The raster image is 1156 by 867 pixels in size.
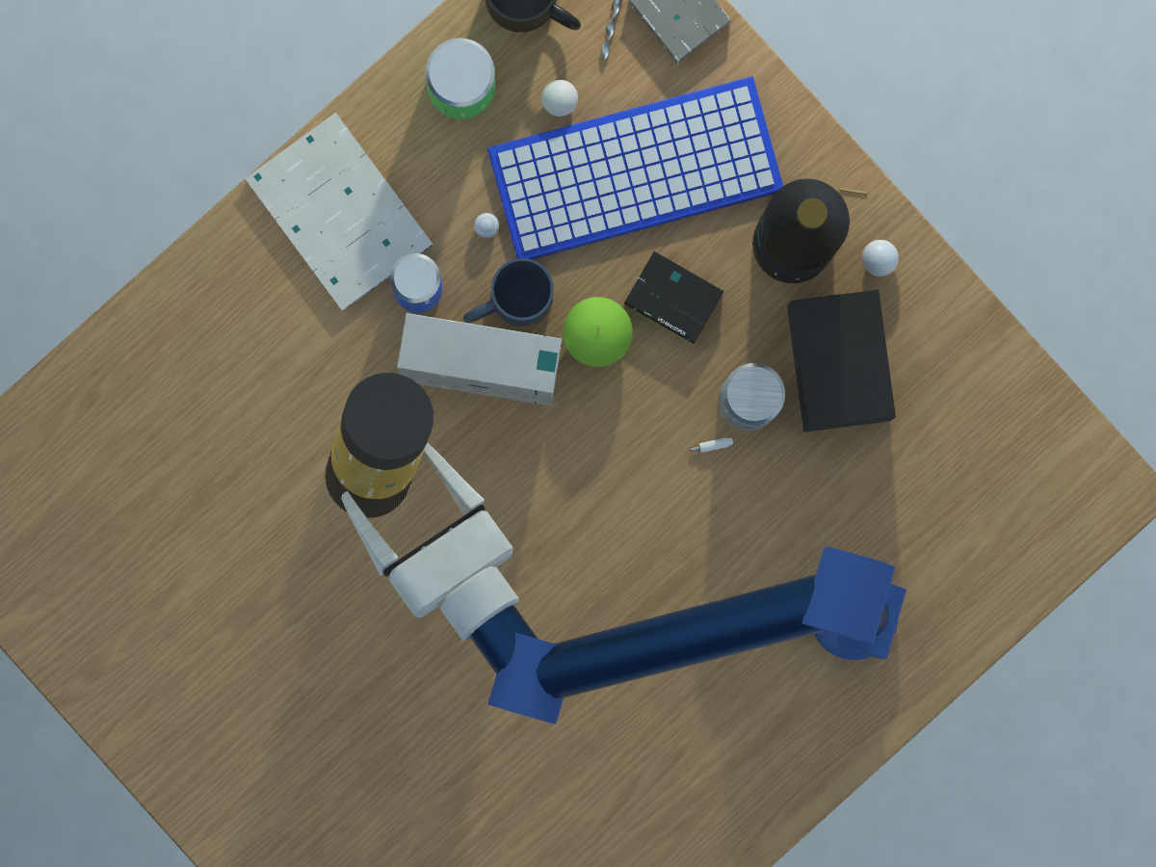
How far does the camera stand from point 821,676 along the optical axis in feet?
14.939

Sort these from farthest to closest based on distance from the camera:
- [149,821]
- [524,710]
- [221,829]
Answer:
[149,821]
[221,829]
[524,710]

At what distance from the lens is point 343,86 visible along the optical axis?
550.9 cm

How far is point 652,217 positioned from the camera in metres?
4.565

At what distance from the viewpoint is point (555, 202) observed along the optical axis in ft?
14.963

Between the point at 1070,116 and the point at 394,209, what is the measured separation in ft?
4.244

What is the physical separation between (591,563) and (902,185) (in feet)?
3.745

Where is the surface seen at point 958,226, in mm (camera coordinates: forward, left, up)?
(5511, -500, 272)

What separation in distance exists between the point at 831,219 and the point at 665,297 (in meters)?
0.300

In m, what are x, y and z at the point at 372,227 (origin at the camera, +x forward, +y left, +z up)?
(4.559, 0.224, 0.224)

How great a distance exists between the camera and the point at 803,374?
450.0cm

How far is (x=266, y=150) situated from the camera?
5.503 m

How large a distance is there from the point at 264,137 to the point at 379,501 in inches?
53.78

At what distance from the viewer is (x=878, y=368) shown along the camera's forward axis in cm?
450.2

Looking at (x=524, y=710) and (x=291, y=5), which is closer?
(x=524, y=710)

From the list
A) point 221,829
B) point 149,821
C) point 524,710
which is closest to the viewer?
point 524,710

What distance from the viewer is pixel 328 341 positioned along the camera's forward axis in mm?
4566

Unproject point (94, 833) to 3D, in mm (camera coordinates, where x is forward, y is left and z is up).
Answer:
(5450, 629, -521)

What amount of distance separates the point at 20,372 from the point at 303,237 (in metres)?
1.029

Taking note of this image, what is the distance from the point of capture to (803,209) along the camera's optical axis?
14.005ft

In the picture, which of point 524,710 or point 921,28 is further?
point 921,28

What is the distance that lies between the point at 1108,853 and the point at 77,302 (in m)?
1.528
